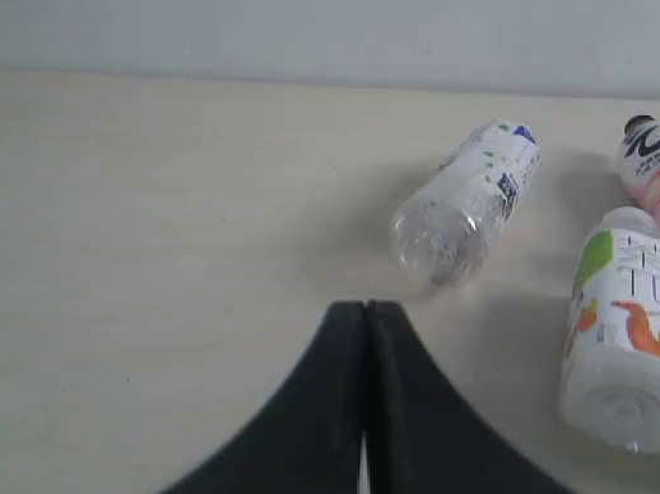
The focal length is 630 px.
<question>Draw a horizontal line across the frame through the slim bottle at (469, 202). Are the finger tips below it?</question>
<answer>Yes.</answer>
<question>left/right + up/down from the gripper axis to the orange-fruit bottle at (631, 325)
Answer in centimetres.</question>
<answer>Go 13.3 centimetres right and 11.0 centimetres down.</answer>
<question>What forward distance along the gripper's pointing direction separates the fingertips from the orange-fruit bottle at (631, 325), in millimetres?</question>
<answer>175 millimetres more.</answer>
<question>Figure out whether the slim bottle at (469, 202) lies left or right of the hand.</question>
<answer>Should be right.</answer>
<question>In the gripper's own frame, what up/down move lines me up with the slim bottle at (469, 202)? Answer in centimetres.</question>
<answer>Move the gripper 8.4 centimetres down.</answer>
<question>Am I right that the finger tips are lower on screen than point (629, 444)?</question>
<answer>No.</answer>
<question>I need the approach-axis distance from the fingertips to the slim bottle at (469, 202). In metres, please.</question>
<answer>0.274 metres in the pointing direction.</answer>
